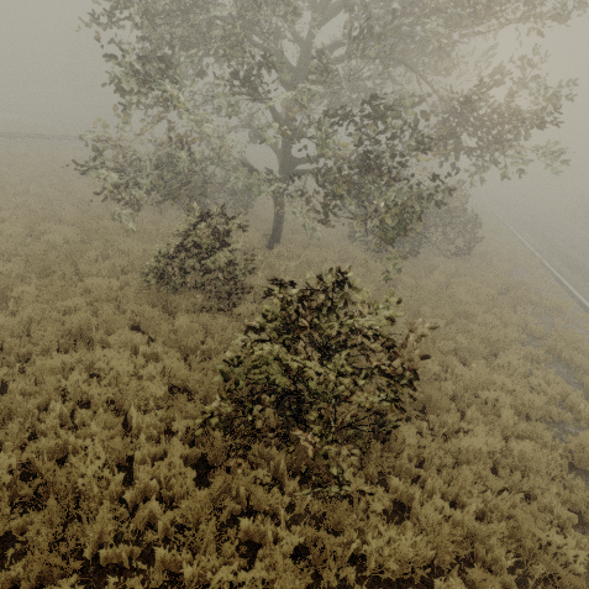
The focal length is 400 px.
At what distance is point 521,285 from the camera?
16.8m

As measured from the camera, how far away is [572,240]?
104ft

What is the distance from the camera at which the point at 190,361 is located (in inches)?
336

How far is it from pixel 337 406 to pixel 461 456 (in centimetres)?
228

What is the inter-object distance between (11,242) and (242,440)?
10183mm

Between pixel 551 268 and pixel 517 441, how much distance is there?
17.2 meters

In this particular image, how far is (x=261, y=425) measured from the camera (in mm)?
5276

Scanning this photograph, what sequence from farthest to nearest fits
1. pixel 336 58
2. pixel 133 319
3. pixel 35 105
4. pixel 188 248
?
pixel 35 105 → pixel 336 58 → pixel 188 248 → pixel 133 319

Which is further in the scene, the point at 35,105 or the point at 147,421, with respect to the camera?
the point at 35,105

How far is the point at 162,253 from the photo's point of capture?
32.5ft

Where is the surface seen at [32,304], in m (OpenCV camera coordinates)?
(-5.88, 0.20, 8.51)

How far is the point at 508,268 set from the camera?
18783mm

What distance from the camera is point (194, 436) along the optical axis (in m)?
6.72

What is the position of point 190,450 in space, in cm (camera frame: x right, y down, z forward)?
(-158, 231, 599)

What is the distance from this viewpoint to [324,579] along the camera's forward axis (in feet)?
16.4

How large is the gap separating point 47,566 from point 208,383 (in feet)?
11.5

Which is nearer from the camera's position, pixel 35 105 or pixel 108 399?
pixel 108 399

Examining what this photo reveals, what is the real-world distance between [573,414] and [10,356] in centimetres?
1188

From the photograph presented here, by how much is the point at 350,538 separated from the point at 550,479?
4.29 m

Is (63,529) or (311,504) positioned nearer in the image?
(63,529)

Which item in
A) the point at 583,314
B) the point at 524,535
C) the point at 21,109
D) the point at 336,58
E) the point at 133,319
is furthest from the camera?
the point at 21,109

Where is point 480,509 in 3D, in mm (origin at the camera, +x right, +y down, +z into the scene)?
(2810, 3250, 6452)
